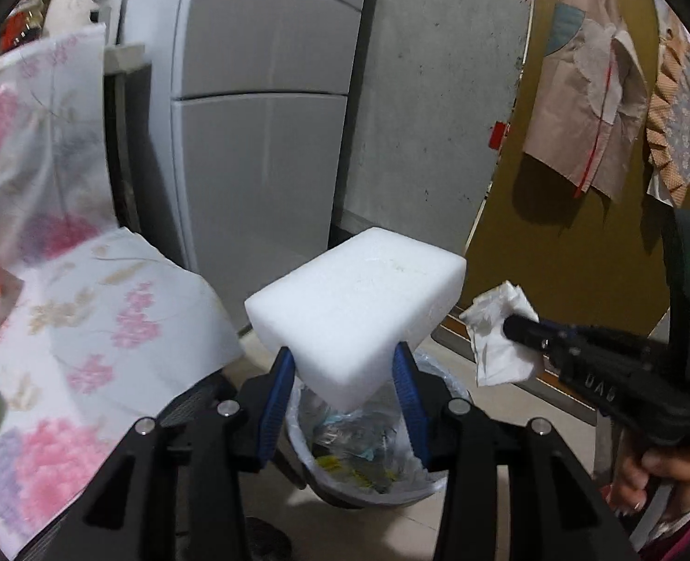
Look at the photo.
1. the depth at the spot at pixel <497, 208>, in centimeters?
about 65.8 centimeters
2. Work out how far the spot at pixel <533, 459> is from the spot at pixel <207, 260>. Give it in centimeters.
about 59.9 centimeters
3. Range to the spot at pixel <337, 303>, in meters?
about 0.125 meters
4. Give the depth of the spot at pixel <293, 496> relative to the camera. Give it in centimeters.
about 45.5 centimeters
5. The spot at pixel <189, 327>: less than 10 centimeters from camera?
no
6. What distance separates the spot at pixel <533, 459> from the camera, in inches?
about 1.9 inches
